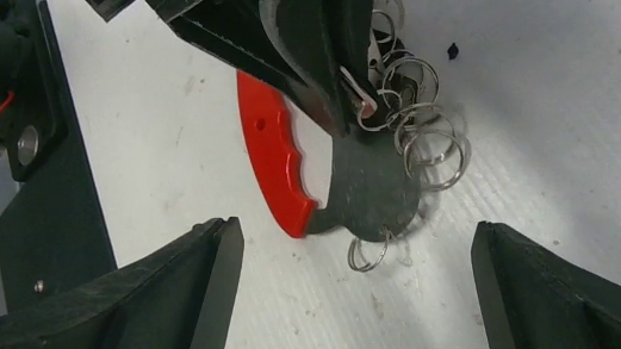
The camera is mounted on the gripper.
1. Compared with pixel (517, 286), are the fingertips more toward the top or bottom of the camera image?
top
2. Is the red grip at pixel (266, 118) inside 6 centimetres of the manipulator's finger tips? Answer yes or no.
no
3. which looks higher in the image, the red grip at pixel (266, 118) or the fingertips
the red grip at pixel (266, 118)
